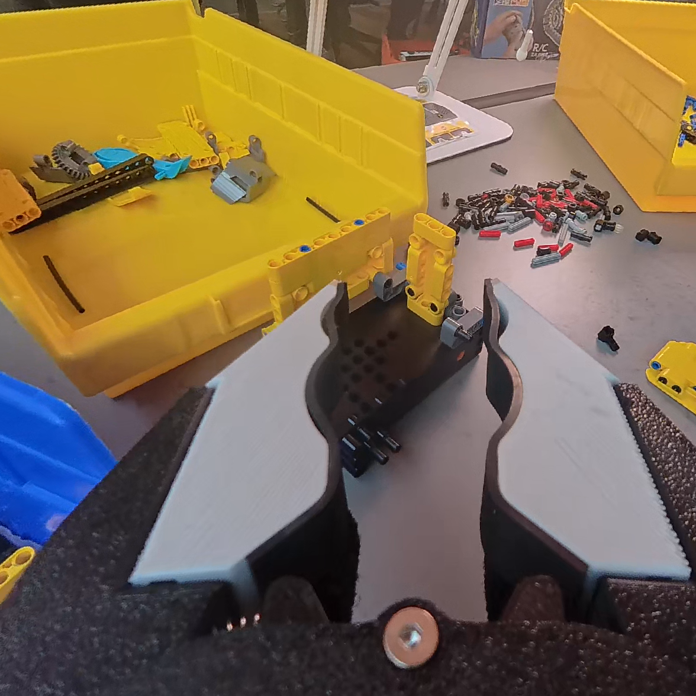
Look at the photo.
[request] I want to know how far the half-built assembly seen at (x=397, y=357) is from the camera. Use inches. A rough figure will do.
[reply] 9
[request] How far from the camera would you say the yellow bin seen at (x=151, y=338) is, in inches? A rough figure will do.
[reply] 9
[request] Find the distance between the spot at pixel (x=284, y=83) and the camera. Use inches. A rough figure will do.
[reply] 14
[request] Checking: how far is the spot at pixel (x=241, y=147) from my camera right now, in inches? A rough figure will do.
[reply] 17
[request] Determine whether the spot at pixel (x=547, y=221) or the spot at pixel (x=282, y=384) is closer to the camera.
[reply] spot at pixel (x=282, y=384)
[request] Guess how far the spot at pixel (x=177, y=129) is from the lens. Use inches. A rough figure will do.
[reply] 17
